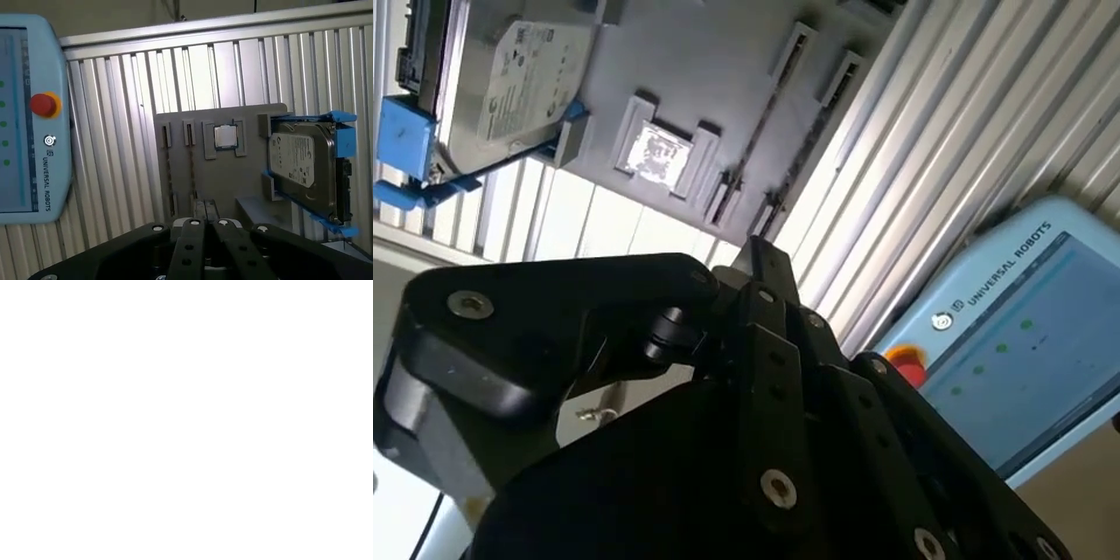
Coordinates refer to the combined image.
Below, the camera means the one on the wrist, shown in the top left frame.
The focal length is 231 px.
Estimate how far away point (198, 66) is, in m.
0.354
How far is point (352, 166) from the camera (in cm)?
37.5
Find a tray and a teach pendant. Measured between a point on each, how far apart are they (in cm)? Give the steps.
Tray: at (233, 180), depth ~ 36.3 cm
Teach pendant: at (26, 116), depth ~ 32.2 cm
Offset across the image ~ 31.5 cm
Depth offset = 36.3 - 32.2 = 4.1 cm
Distance = sqrt(offset across the image**2 + depth offset**2) = sqrt(31.5**2 + 4.1**2) = 31.8 cm
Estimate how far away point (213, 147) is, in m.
0.348
